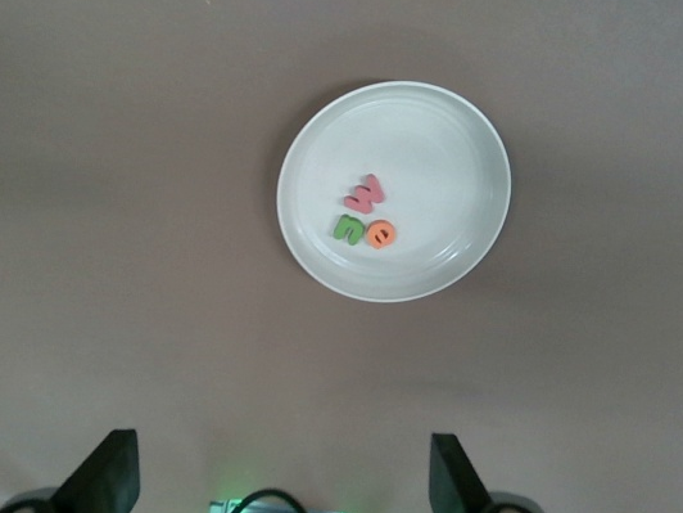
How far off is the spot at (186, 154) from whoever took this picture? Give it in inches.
Around 16.7 in.

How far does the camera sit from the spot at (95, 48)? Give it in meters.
Around 0.381 m.

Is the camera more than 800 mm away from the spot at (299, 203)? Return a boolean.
False

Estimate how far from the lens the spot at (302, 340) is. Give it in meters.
Around 0.517 m.

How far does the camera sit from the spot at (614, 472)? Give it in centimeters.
Around 62.9 cm.

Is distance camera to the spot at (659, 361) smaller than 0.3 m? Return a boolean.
False

